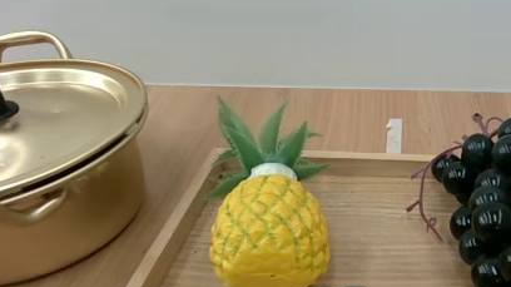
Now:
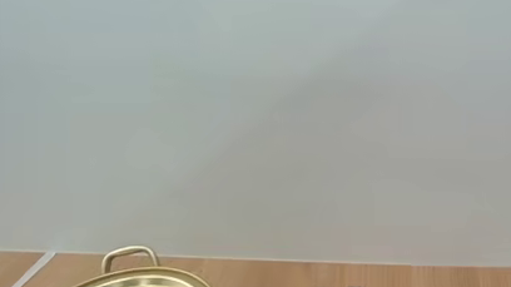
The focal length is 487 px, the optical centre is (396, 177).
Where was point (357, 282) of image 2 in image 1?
[348, 107]
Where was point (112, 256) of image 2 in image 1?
[1, 43]
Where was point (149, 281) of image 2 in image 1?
[51, 75]
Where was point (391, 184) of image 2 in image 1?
out of view
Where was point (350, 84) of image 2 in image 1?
out of view
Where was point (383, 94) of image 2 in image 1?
out of view
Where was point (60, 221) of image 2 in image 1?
out of view
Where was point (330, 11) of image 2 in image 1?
out of view
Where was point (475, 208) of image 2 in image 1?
[504, 5]
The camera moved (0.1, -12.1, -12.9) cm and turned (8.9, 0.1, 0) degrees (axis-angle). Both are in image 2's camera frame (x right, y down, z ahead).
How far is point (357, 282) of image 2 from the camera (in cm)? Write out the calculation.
In image 1: (348, 107)
Lens distortion: small
Corrected for the turn = (348, 107) rotated by (-8.9, -0.1, 0) degrees = (348, 183)
Shift in y = 183 − 282 = -99 px
Pixels from centre = 183 − 177 = 6 px
Depth = (focal length × move down − pixels from centre × move ahead) ÷ shift = (487 × (-12.1) − 6 × (-12.9)) ÷ (-99) = (-5892.7 − (-77.4)) ÷ (-99) = -5815.3 ÷ (-99) = 58.7 cm
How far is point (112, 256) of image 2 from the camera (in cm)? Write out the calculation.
In image 1: (1, 43)
Lens distortion: small
Corrected for the turn = (1, 43) rotated by (-8.9, -0.1, 0) degrees = (11, 122)
Shift in y = 122 − 256 = -134 px
Pixels from centre = 122 − 177 = -55 px
Depth = (focal length × move down − pixels from centre × move ahead) ÷ shift = (487 × (-12.1) − (-55) × (-12.9)) ÷ (-134) = (-5892.7 − 709.5) ÷ (-134) = -6602.2 ÷ (-134) = 49.3 cm
